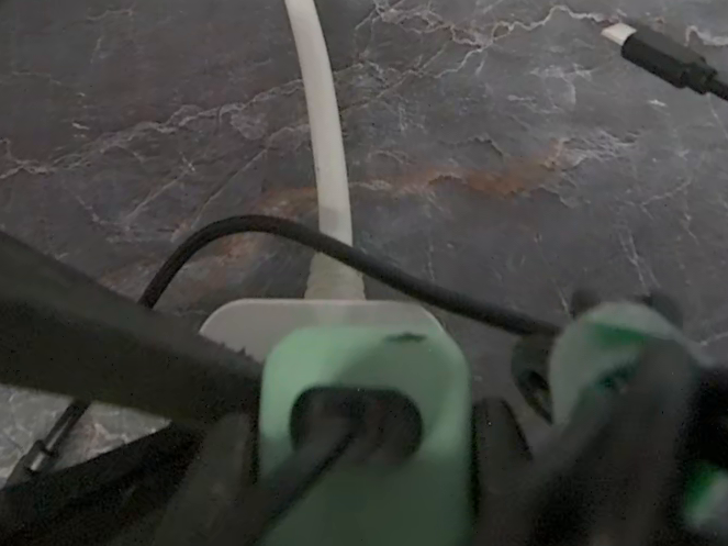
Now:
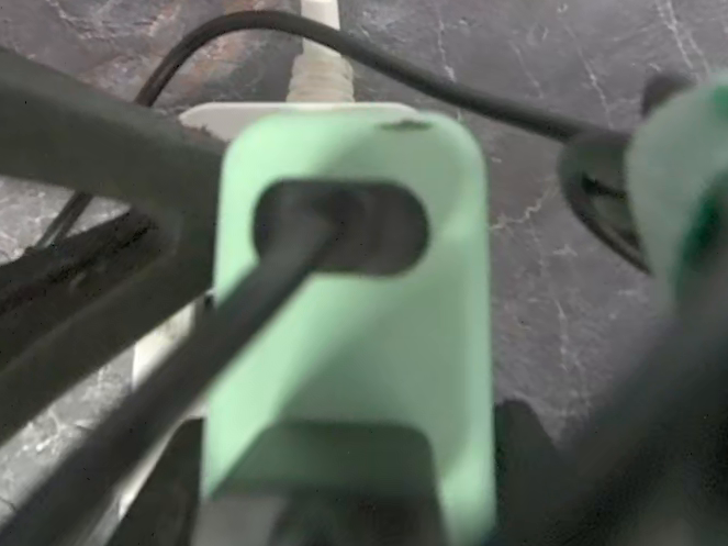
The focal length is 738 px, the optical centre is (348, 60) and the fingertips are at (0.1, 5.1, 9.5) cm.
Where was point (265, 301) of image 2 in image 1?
[295, 486]
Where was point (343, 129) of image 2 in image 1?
[358, 341]
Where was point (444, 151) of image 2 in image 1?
[437, 361]
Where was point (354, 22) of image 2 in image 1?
[359, 240]
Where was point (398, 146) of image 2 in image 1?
[400, 357]
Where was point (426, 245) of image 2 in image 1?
[419, 442]
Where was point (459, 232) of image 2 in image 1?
[445, 432]
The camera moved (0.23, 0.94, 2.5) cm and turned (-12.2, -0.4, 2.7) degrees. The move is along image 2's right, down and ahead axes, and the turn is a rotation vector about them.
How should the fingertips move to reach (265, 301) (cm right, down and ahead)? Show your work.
Match in image 1: (295, 486)
Lens distortion: small, but non-square pixels can throw off triangulation
Depth by eye ≈ 7.6 cm
Right of the camera ≈ -0.9 cm
Down from the camera ≈ 2.3 cm
From the fingertips = (right, down, depth) − fingertips = (-0.9, 2.3, 7.6) − (0.1, 5.1, 9.5) = (-1.0, -2.8, -1.9) cm
Between the fingers? no
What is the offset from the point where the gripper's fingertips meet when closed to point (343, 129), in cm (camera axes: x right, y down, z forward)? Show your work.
Match in image 1: (358, 341)
Lens distortion: small, but non-square pixels can throw off triangulation
Depth by eye ≈ 8.2 cm
Right of the camera = (x − centre x) × depth / focal length = (343 − 348) × 8.2 / 738 = -0.1 cm
Down from the camera = (y − centre y) × depth / focal length = (129 − 60) × 8.2 / 738 = 0.8 cm
From the fingertips = (right, down, depth) − fingertips = (-0.1, 0.8, 8.2) − (0.1, 5.1, 9.5) = (-0.2, -4.3, -1.3) cm
Between the fingers? no
